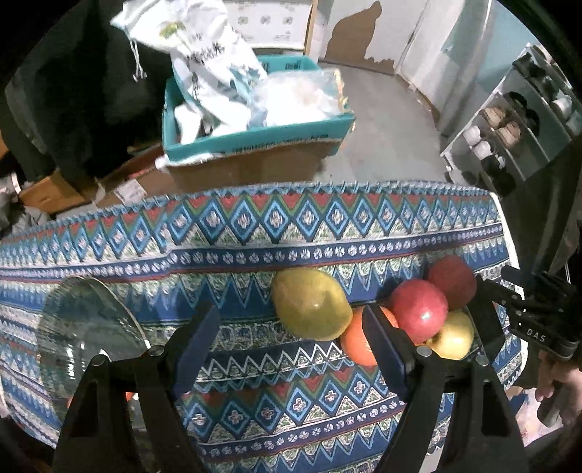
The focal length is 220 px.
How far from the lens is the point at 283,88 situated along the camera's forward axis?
1.093 feet

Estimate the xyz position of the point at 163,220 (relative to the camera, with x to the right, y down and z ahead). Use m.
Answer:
(-0.147, -0.029, 0.232)

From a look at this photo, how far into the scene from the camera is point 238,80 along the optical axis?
1.028 feet

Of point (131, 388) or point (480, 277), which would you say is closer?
point (131, 388)

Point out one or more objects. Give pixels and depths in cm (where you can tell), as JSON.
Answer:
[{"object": "shoe rack", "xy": [517, 120]}, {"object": "teal box", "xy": [255, 135], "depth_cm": 33.1}, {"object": "yellow-green mango", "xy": [311, 304], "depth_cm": 17.9}, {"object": "darker red apple", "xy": [453, 278], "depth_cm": 21.6}, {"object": "patterned tablecloth", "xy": [255, 226], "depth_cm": 24.0}]

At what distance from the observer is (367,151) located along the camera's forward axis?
0.824 m

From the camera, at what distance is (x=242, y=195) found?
0.793 feet

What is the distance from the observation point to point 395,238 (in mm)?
272

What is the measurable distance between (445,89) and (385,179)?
100.0 centimetres

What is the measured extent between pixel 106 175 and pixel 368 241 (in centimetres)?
75.2

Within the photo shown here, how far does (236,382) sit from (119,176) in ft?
2.193

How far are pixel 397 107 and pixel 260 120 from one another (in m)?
1.118

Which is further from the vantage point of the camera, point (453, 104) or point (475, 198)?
point (453, 104)

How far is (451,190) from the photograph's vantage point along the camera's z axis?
30.2 centimetres

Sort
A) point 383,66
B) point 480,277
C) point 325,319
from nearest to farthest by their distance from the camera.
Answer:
point 325,319
point 480,277
point 383,66

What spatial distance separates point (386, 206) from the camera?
0.270 meters

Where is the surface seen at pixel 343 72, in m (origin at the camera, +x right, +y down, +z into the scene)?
(0.340, -1.089, 1.072)

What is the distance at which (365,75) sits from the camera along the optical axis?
3.640 feet
